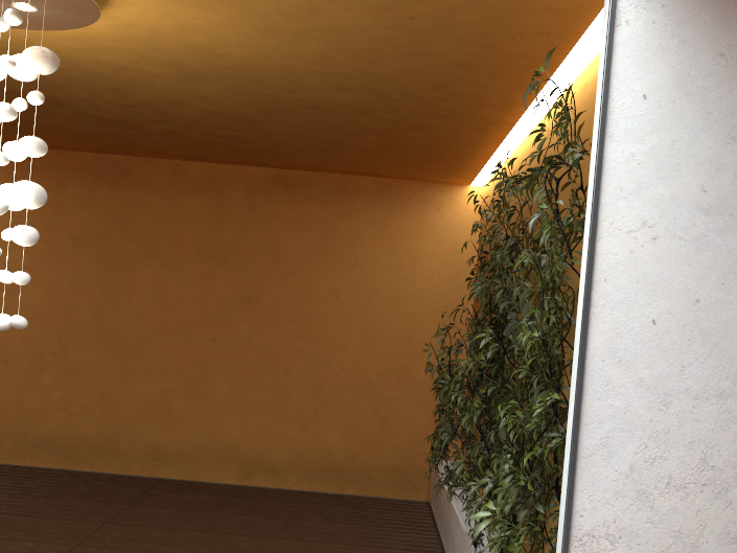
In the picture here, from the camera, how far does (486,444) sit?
4380 mm

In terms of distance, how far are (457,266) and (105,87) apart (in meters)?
3.90

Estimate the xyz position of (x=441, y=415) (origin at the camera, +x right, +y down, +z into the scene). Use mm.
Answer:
(390, 743, 4925)

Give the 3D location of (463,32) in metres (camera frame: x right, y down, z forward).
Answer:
(0.43, -1.10, 4.25)

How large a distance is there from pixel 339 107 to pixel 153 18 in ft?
5.74

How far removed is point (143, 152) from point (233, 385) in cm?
230

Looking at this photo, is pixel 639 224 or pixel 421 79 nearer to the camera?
pixel 639 224

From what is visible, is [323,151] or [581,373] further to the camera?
[323,151]

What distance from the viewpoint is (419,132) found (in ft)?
21.4

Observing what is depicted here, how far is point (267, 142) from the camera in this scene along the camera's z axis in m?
7.46

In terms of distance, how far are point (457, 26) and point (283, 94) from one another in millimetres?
1832

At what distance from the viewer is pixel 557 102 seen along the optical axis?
11.3 ft

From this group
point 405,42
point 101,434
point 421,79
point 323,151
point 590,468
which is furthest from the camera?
point 101,434

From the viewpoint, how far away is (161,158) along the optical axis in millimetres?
8773

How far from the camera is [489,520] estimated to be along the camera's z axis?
3.11 meters

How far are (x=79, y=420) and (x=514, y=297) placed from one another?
18.7 feet

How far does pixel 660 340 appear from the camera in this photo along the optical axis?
3010mm

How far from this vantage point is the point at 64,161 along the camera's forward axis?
879 centimetres

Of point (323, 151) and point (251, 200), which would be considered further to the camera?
point (251, 200)

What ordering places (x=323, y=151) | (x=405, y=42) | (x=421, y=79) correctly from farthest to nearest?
(x=323, y=151) → (x=421, y=79) → (x=405, y=42)

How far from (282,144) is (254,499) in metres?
3.06

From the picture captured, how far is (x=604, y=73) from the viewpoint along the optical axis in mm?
3039

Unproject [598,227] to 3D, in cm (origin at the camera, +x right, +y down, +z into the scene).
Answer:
(75, -16, 303)
